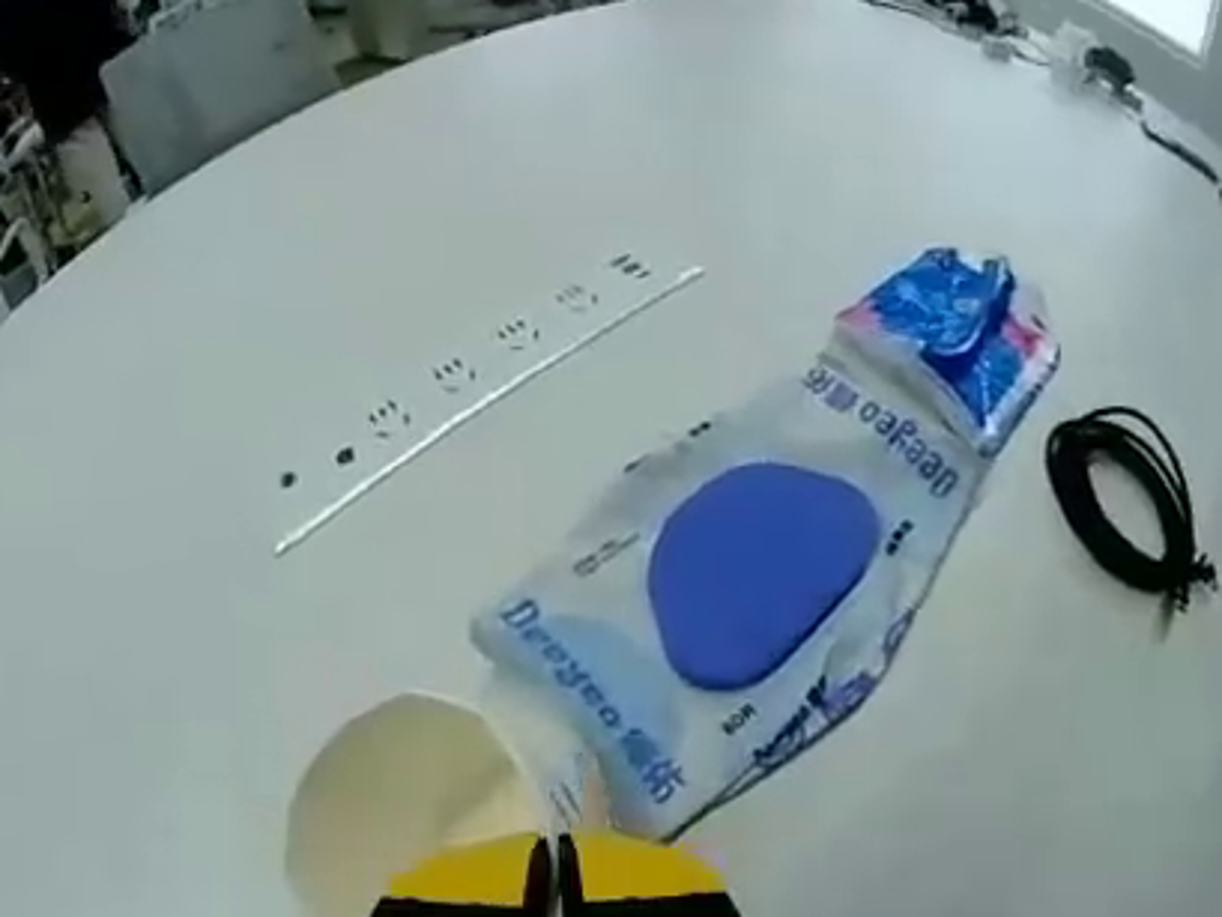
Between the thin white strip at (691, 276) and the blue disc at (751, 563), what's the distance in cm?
19.5 cm

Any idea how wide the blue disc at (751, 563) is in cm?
7.3 cm

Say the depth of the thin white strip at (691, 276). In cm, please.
33.9 cm

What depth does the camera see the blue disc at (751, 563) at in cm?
23.7 cm

